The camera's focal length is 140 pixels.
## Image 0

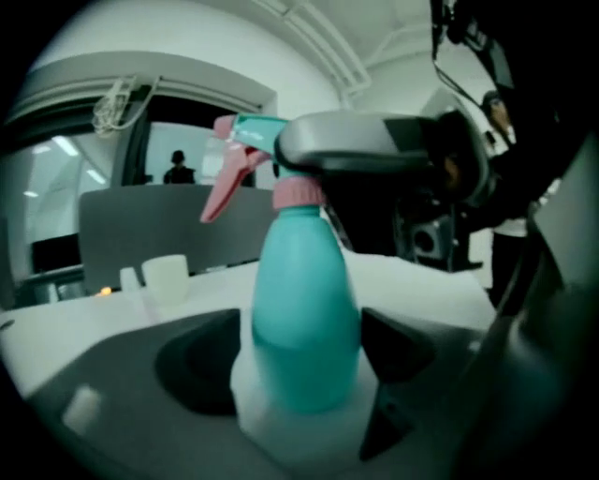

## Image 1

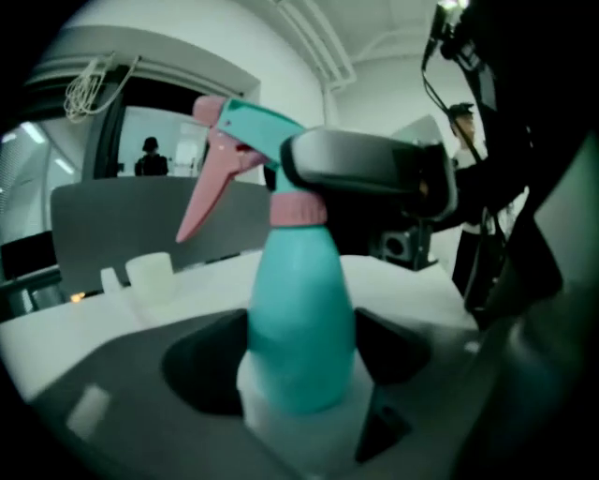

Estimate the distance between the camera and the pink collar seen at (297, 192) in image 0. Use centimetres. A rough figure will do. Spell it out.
Nine centimetres

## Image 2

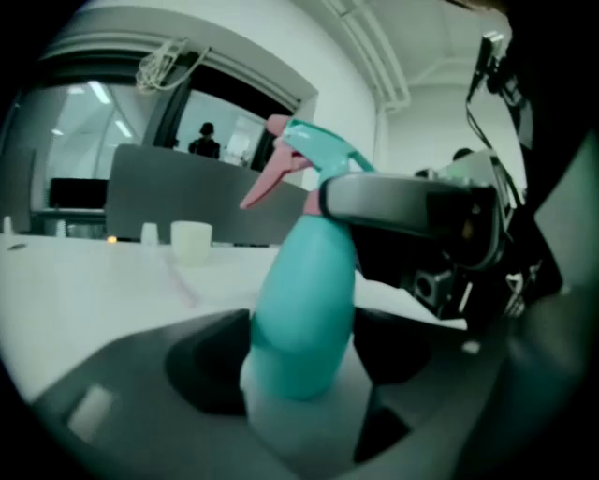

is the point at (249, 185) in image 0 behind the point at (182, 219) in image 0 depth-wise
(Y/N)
Y

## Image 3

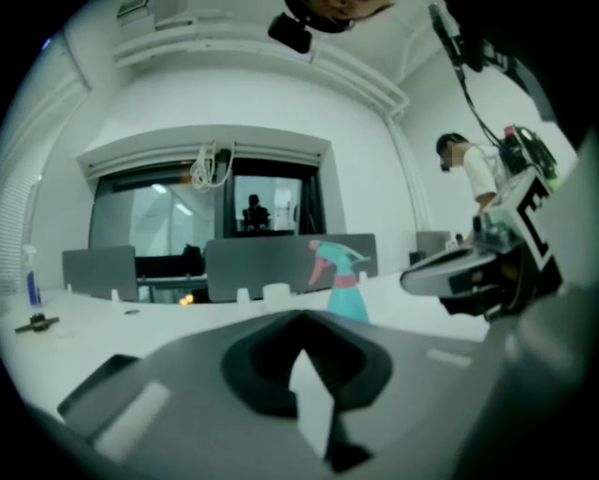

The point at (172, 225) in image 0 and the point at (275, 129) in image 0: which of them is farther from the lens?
The point at (172, 225) in image 0

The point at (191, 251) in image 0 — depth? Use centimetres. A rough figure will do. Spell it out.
Thirty-one centimetres

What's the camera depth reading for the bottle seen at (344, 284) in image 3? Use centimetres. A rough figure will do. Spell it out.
Nineteen centimetres

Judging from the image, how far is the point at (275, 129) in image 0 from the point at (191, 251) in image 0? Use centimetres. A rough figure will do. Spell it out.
Thirty-seven centimetres

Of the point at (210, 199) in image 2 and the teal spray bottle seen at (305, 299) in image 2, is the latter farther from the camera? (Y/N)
N

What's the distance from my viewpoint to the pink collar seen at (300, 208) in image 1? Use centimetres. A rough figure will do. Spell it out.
Eight centimetres

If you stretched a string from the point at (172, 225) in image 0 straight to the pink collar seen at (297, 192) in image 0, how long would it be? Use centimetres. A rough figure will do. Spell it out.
Thirty-seven centimetres

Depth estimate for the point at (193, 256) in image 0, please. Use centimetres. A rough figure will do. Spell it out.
Thirty-two centimetres

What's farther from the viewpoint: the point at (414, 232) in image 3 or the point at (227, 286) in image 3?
The point at (414, 232) in image 3

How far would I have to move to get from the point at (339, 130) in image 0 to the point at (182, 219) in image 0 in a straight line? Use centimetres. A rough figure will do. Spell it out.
Forty centimetres

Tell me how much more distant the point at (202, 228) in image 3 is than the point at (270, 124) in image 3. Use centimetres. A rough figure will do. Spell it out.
Forty centimetres

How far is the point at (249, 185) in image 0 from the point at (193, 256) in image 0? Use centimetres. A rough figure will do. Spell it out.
Seventy-one centimetres

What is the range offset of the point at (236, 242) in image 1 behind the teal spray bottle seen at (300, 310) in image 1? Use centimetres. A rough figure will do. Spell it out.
Thirty-seven centimetres

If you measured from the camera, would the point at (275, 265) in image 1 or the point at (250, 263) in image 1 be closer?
The point at (275, 265) in image 1

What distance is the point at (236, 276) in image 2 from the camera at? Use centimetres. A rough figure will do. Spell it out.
Twenty-five centimetres

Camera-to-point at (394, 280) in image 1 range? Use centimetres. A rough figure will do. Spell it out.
Twenty-five centimetres

